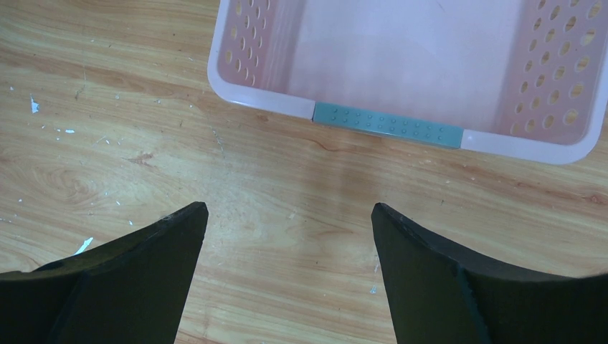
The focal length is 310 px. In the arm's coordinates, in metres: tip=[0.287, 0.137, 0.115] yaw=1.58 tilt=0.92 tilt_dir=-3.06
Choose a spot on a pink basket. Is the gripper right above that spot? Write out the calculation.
Pink basket: at (486, 68)
Where the gripper would land: (306, 200)
Offset right in the image ≈ 0.140 m
Offset up in the image ≈ 0.102 m
Image right, in the arm's axes = (cos(yaw), sin(yaw)) = (cos(1.58), sin(1.58)) = (-0.009, 1.000)
Image up, in the arm's axes = (-sin(yaw), cos(yaw)) = (-1.000, -0.009)
Move = offset right * image right + offset up * image up = 0.140 * (-0.009, 1.000) + 0.102 * (-1.000, -0.009) = (-0.103, 0.139) m
Goal = tip + move = (0.287, 0.137) + (-0.103, 0.139) = (0.184, 0.276) m
Length of the move = sqrt((-0.103)^2 + 0.139^2) = 0.173 m
Lined up (within 0.02 m)? 0.173 >= 0.02, so no
